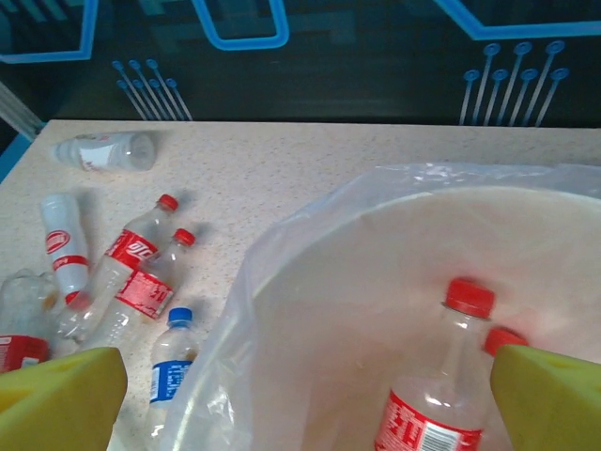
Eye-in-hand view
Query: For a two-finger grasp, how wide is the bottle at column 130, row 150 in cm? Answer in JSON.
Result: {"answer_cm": 6.5}
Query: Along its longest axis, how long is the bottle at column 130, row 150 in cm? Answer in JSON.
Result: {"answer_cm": 19.9}
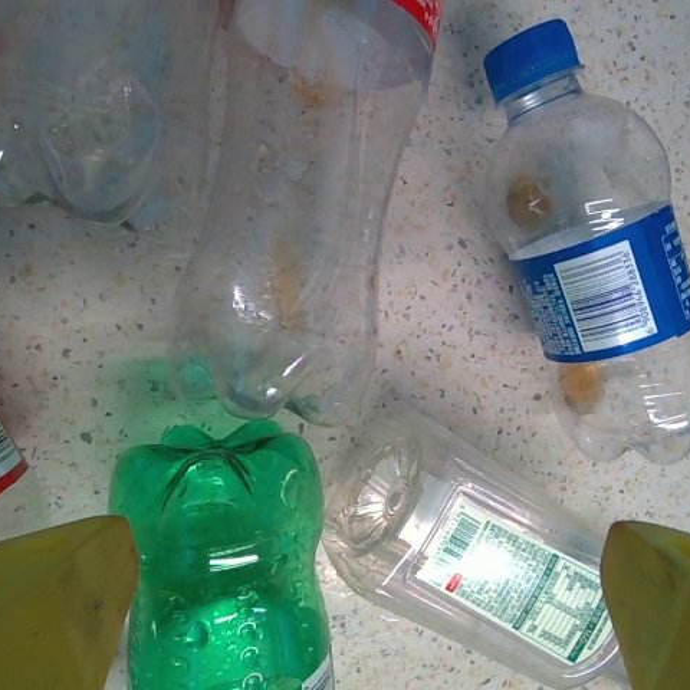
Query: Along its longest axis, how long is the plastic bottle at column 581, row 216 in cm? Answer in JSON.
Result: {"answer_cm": 15.6}
